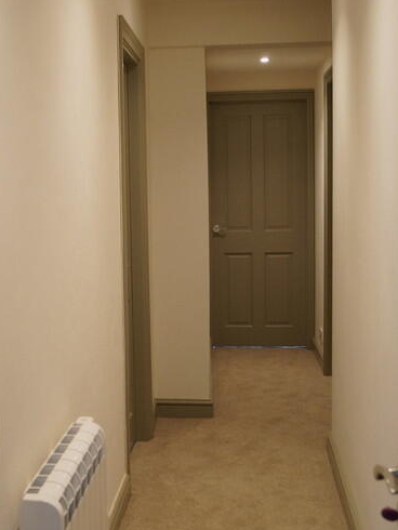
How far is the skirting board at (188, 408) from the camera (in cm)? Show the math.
Edge pixels: (154, 408), (214, 408)
Physical size ≈ 33.9 cm
Size in the image = 214 − 154 = 60 px
Focal length ≈ 830 px
Depth = focal length × physical size / size in the image = 830 × 33.9 / 60 = 468.9 cm
